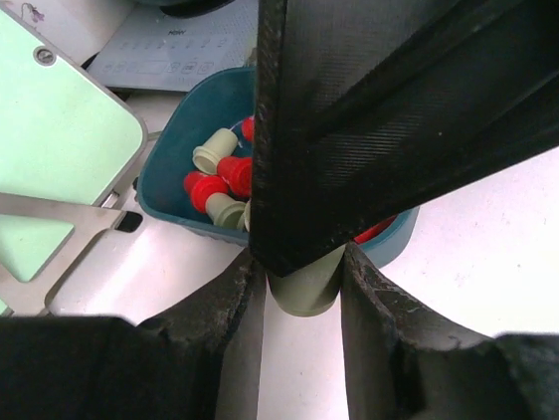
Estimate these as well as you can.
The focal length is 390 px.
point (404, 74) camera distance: 7 centimetres
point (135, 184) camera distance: 41 centimetres
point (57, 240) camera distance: 37 centimetres
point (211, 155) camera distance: 38 centimetres
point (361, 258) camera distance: 13 centimetres
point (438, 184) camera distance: 8 centimetres
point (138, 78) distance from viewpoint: 47 centimetres
